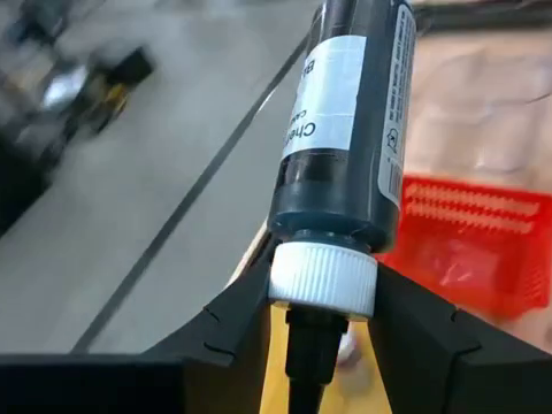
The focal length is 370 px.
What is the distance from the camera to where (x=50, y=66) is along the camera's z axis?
3.432 meters

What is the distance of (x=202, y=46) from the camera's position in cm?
303.1

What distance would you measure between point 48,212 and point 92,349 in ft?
3.595

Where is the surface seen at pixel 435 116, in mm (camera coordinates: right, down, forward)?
(219, -124, 505)

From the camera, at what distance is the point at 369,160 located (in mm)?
89

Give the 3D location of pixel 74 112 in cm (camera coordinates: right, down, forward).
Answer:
(-156.9, -73.7, 292.6)

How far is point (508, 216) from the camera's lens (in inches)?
13.77

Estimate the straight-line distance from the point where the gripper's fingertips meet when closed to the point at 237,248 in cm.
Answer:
152.3

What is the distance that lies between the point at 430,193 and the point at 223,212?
1.457 m

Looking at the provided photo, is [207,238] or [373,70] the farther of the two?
[207,238]

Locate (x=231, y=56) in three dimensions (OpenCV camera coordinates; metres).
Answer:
(-0.327, -1.108, 2.765)

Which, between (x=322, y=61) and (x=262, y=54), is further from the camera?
(x=262, y=54)

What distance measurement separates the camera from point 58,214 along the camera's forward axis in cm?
220.9

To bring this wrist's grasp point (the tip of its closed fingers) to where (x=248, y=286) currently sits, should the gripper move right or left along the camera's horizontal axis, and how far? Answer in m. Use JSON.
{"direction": "left", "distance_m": 0.019}

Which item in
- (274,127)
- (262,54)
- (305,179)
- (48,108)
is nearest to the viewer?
(305,179)

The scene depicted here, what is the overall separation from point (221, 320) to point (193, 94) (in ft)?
8.864

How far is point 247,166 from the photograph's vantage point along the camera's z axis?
1937 mm

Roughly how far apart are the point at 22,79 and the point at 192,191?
8.553 feet

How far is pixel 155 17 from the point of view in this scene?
377.8 cm

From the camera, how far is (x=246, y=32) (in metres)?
2.934

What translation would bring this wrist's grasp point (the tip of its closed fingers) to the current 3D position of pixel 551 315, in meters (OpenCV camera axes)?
(0.224, 0.074, 0.201)

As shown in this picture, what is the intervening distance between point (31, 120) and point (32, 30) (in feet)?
2.177

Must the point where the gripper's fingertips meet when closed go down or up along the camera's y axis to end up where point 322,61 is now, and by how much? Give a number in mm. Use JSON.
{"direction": "up", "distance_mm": 60}

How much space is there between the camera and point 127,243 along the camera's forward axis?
1.864m

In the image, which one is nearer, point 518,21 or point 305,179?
point 305,179

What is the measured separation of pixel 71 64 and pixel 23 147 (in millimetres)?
1192

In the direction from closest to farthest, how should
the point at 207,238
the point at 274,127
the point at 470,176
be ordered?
the point at 470,176
the point at 207,238
the point at 274,127
